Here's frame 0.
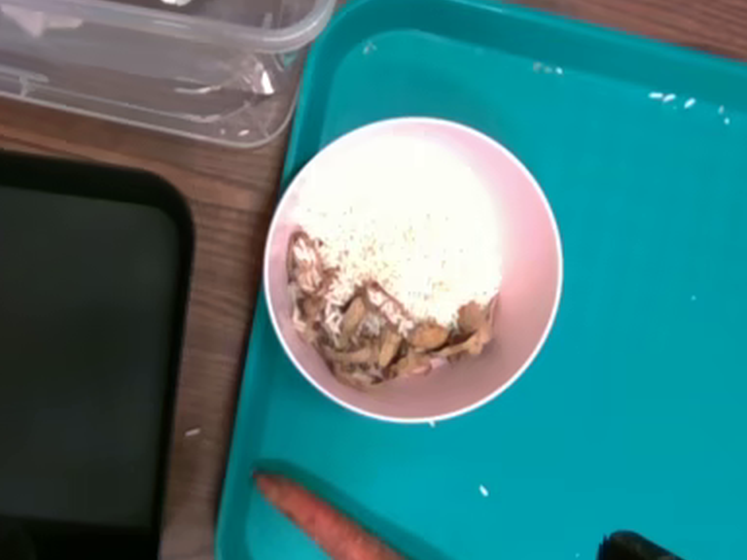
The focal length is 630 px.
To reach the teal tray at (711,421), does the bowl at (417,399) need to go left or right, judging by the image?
right
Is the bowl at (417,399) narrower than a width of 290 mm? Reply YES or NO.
YES
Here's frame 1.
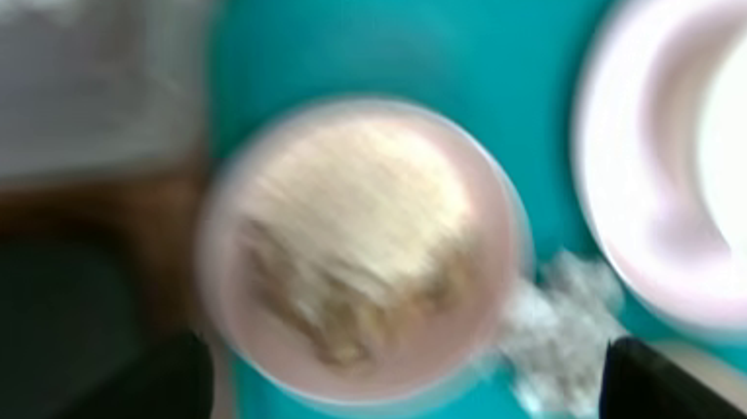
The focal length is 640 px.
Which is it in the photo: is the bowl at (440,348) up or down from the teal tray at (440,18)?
down
